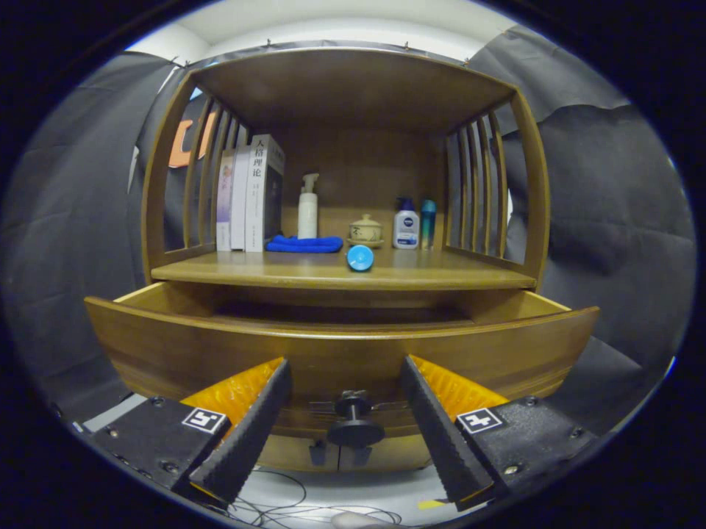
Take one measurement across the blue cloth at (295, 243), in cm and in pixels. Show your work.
True span ≈ 14.6 cm
Opposite edges: (268, 243), (342, 245)
Span in the image = √((342 − 268)² + (245 − 243)²) = 74 px
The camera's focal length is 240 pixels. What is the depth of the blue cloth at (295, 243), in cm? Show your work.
Depth = focal length × true span / span in the image = 240 × 14.6 / 74 = 47.4 cm
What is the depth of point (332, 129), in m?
0.533
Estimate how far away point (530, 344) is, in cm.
15.0
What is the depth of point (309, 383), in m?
0.145
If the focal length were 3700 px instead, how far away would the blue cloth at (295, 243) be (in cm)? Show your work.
Depth = focal length × true span / span in the image = 3700 × 14.6 / 74 = 730.0 cm
